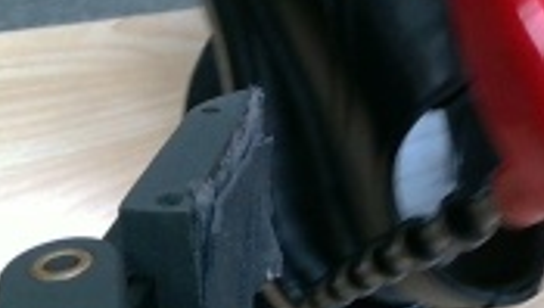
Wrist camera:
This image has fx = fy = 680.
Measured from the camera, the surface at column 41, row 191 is 42cm away.
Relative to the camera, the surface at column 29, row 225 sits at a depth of 41cm.
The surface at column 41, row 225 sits 41cm from the camera.
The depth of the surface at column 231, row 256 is 9cm.
